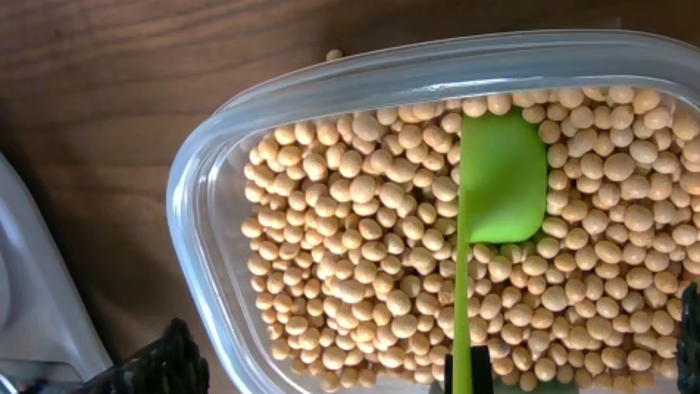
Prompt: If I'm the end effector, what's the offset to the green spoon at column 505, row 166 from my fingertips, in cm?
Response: Right by 2.2 centimetres / up by 2.1 centimetres / forward by 4.8 centimetres.

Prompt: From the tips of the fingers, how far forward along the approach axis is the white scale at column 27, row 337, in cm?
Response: 13.2 centimetres.

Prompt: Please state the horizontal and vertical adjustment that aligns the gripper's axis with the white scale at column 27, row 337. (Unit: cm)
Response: Left by 22.4 centimetres / down by 11.9 centimetres.

